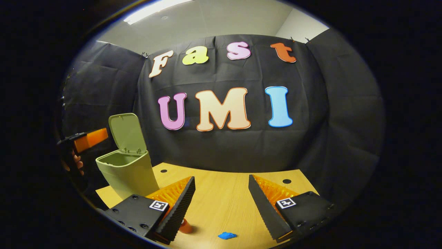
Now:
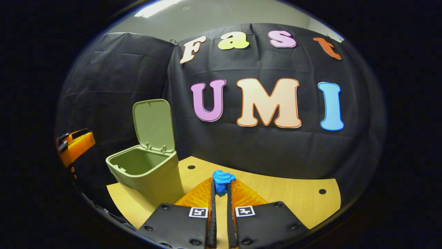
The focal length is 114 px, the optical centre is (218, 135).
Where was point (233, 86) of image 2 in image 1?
[192, 98]
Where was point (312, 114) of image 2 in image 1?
[260, 115]
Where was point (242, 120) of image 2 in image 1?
[200, 126]
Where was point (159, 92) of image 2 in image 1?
[130, 105]
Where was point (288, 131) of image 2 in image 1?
[240, 132]
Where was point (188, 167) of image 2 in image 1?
[161, 171]
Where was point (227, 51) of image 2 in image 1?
[189, 66]
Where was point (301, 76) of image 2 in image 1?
[250, 84]
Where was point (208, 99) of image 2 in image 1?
[172, 110]
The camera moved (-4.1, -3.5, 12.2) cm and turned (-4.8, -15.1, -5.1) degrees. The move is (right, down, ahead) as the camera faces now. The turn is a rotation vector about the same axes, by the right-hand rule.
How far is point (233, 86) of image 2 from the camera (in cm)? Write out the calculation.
Match in image 1: (192, 98)
Lens distortion: too large to triangulate
Depth by eye ≈ 59.2 cm
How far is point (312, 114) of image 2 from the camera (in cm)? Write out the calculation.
Match in image 1: (260, 115)
Lens distortion: too large to triangulate
Depth by eye ≈ 41.4 cm
